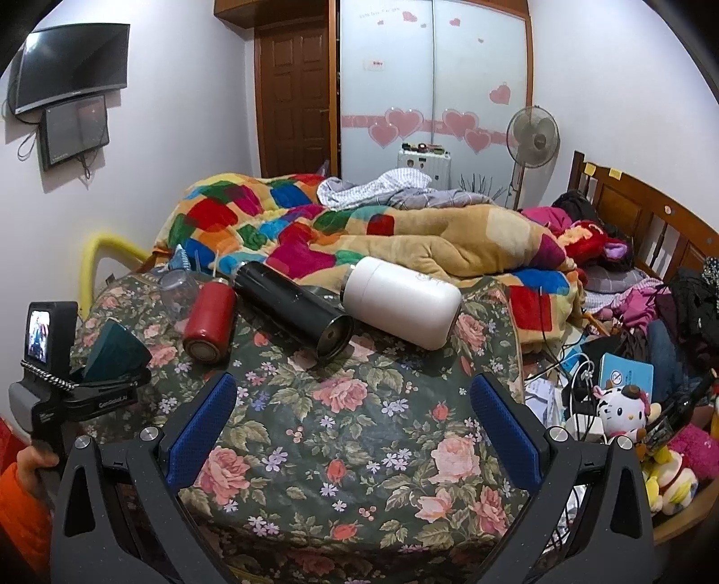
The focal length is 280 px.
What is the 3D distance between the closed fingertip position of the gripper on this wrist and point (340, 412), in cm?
17.1

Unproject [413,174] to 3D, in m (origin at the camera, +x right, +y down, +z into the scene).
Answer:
(0.255, -0.494, 1.030)

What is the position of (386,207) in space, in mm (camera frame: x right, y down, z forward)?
(111, -273, 817)

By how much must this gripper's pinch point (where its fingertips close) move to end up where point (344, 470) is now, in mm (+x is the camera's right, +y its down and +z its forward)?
(-6, 127, 96)

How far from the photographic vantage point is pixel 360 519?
0.611 ft

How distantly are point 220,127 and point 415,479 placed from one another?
2.664 metres

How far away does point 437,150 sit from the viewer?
1.629 m

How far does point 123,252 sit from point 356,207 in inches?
50.69

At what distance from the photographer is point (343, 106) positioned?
175.1 centimetres

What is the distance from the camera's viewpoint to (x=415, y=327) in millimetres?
307

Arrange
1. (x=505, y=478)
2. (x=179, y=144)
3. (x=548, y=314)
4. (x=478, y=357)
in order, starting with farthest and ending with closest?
(x=179, y=144), (x=548, y=314), (x=478, y=357), (x=505, y=478)

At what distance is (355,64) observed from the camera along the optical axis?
1530mm

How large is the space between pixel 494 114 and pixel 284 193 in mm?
1781

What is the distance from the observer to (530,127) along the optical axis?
1.186m

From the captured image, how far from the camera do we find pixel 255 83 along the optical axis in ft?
6.862

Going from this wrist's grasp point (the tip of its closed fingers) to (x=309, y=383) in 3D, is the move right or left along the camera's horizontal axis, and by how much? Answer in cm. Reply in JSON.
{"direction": "left", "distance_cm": 4.8}

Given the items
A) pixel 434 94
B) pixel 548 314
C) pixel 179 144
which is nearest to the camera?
pixel 548 314

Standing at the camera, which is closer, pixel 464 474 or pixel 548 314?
pixel 464 474

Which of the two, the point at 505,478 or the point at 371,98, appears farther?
the point at 371,98

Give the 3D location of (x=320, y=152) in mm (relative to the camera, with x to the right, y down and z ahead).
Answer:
(-304, -1452, 2516)

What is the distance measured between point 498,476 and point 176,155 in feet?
7.191

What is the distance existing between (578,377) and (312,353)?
1.709 ft

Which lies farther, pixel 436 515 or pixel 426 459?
pixel 426 459

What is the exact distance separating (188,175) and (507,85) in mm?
2518

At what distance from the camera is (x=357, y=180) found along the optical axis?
6.876 feet

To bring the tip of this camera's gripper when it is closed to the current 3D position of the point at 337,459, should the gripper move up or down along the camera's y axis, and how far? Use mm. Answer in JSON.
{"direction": "down", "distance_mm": 120}

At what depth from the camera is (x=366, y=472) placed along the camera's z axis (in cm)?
22.4
